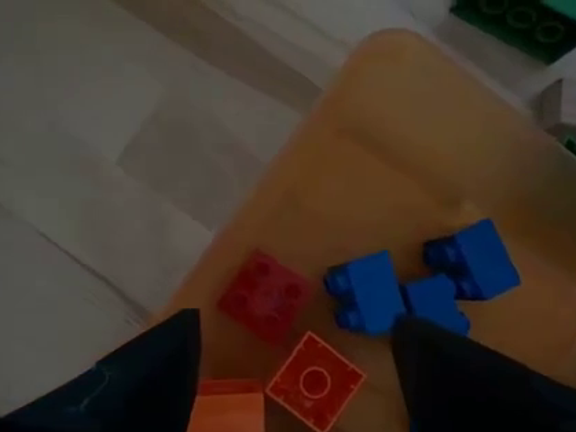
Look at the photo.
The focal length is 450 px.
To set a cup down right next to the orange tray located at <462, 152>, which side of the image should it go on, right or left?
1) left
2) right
2) right
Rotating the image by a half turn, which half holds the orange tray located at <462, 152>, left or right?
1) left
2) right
1) left
